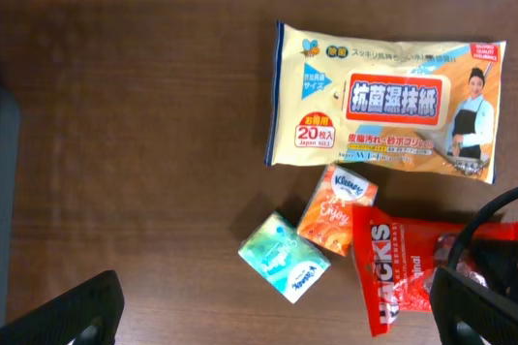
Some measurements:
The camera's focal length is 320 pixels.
gripper goes 0.4 m forward, fingertips past the orange pack at (346, 190)? -> yes
which way does the red snack packet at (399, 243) need to move to get to the teal pack at (283, 257)? left or right? -> left
gripper needs to avoid the orange pack at (346, 190) — move left or right? -> left
After a forward step of 0.3 m, would the gripper's fingertips sit beyond the red snack packet? -> yes
To land on the teal pack at (283, 257), should the orange pack at (346, 190) move up or down on screen? -> down
The red snack packet remains still. In the picture, must the orange pack at (346, 190) travel down or up to get to it? -> down
